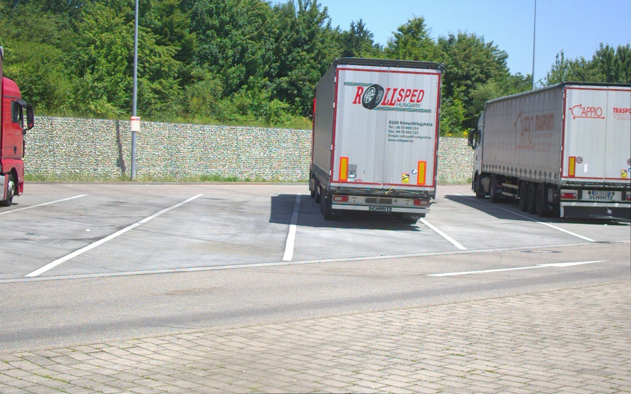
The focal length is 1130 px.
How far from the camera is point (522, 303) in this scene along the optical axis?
11827mm

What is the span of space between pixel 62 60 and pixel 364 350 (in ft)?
142

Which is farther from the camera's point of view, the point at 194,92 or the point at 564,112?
the point at 194,92

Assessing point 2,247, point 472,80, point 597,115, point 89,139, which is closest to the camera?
point 2,247

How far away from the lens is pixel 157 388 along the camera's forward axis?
23.4 feet

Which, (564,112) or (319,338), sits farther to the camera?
(564,112)

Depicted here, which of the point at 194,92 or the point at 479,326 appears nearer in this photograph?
the point at 479,326

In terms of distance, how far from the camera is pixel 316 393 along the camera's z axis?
7.13 meters

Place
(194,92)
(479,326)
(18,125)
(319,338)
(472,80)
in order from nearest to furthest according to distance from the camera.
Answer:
(319,338) → (479,326) → (18,125) → (194,92) → (472,80)

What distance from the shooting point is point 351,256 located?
66.6 ft

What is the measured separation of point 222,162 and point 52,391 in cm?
4517

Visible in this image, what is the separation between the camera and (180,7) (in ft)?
183

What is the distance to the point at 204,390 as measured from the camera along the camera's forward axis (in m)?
7.12

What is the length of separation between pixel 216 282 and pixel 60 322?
441cm

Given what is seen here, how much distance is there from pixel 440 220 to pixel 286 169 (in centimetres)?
2445

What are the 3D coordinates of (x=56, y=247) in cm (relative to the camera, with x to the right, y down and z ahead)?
(-447, 94, 1959)

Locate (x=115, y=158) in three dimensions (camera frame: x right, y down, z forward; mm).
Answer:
(-8419, -1476, 47854)

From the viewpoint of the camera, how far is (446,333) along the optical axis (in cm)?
980

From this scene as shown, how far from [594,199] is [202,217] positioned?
11493 mm

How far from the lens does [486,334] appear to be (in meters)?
9.80

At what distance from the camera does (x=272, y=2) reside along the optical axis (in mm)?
59165

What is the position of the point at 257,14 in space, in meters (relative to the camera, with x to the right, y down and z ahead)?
(-2.94, -9.31, 59.00)

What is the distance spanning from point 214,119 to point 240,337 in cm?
4478
